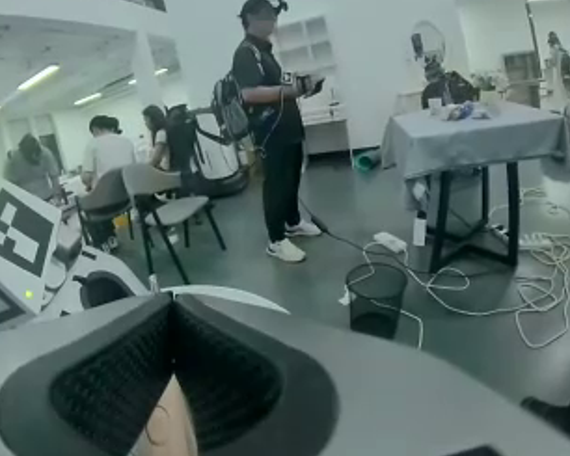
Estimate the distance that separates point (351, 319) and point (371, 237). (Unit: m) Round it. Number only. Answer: 0.85
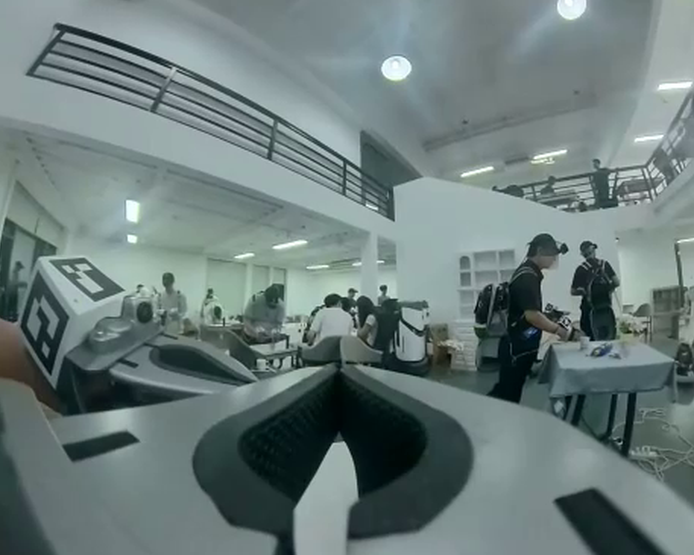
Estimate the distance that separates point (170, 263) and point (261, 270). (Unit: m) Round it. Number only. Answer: 2.52
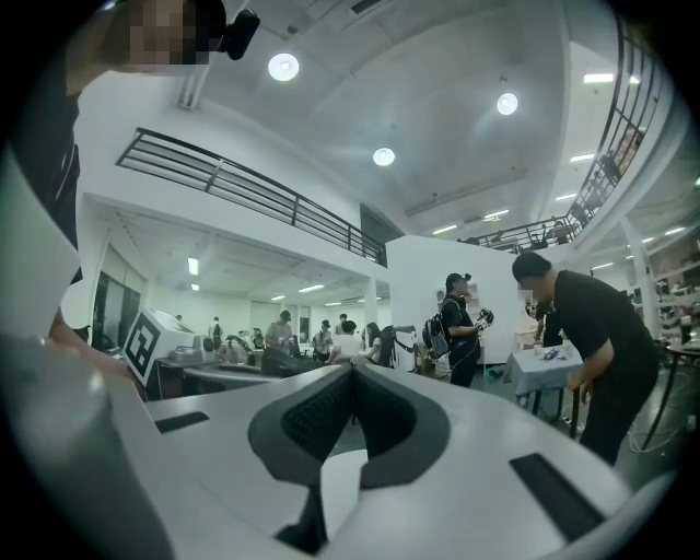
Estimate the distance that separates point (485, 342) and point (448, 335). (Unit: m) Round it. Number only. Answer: 2.55
